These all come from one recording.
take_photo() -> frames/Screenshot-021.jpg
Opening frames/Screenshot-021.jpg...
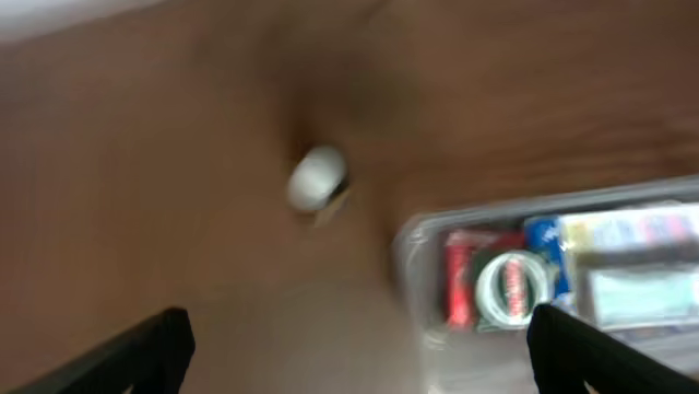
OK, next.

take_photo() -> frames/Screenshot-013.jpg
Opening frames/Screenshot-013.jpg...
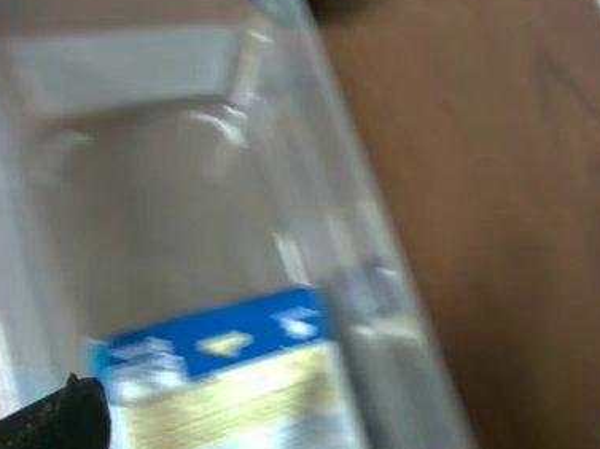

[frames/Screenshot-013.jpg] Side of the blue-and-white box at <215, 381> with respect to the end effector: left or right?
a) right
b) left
b
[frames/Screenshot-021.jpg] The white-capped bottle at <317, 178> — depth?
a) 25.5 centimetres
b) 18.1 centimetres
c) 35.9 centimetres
a
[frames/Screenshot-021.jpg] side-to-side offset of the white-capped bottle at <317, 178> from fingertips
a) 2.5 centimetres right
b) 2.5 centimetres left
b
